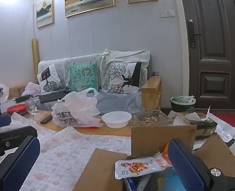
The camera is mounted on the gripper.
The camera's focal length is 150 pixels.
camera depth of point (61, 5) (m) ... 1.96
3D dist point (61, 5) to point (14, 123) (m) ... 2.10
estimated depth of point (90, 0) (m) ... 1.81
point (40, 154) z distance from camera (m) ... 0.48
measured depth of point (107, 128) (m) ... 0.69
